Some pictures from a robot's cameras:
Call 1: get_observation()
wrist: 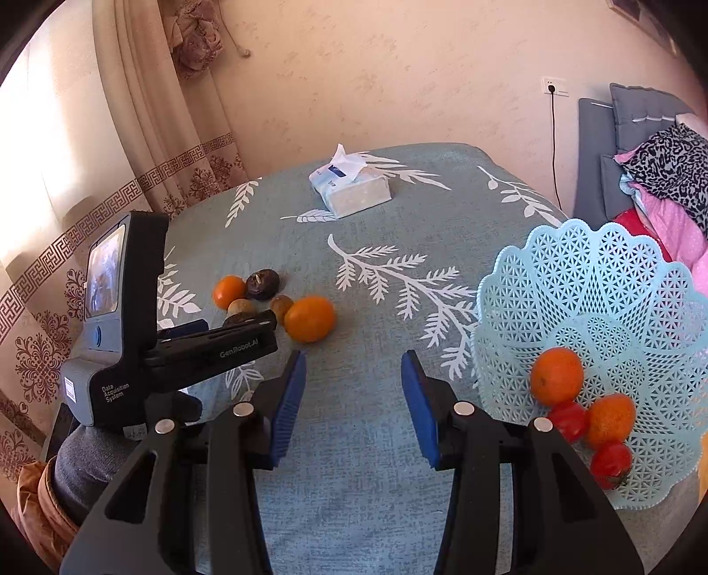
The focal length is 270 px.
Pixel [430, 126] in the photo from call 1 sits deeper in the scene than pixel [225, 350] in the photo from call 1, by 0.83 meters.
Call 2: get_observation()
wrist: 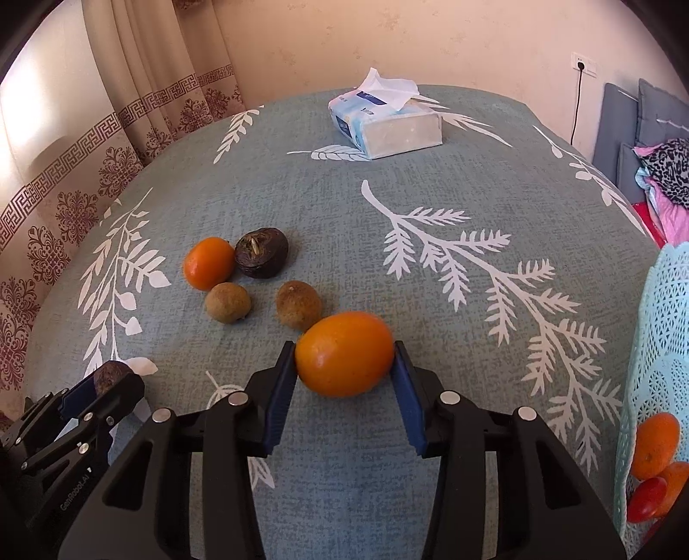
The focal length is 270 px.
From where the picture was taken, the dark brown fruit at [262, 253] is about 0.17 meters away.
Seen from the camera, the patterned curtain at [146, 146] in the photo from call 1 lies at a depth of 0.50 meters.
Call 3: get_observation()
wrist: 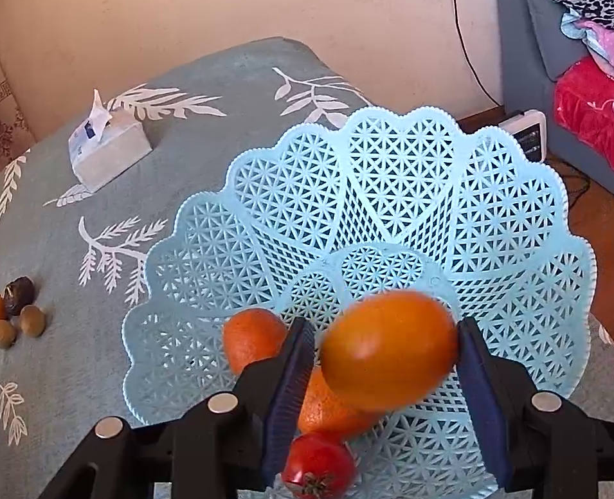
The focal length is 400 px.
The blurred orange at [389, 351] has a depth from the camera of 0.10 meters.
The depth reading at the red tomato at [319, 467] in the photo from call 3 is 0.12 meters.
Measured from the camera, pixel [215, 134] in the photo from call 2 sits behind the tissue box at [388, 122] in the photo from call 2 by 0.17 meters.
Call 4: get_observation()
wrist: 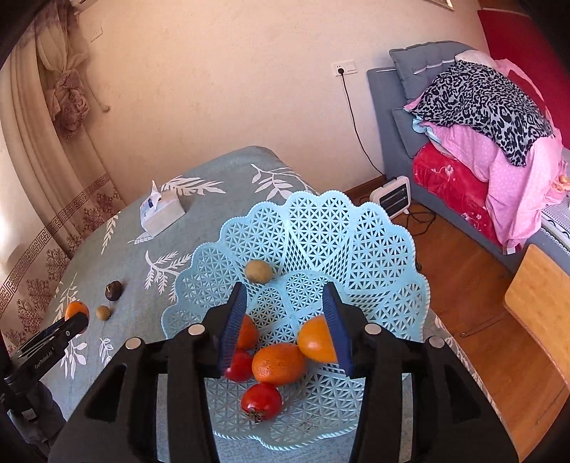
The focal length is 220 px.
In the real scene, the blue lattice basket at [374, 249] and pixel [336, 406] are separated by 0.12 meters, point to point.
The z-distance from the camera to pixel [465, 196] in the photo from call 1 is 0.35 meters.
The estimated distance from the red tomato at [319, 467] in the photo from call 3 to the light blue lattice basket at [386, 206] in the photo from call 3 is 0.15 meters.
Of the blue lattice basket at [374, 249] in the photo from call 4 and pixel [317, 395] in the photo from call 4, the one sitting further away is the blue lattice basket at [374, 249] in the photo from call 4.
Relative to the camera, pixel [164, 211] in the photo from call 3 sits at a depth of 0.34 meters.
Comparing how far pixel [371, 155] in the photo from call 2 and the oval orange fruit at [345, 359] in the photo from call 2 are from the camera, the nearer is the oval orange fruit at [345, 359] in the photo from call 2.
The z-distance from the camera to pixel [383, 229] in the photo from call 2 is 0.19 meters.
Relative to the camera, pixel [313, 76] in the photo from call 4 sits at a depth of 1.02 meters.
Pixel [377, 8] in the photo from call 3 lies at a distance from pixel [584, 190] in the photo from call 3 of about 0.95 meters.
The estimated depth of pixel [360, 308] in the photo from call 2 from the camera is 0.15 meters.
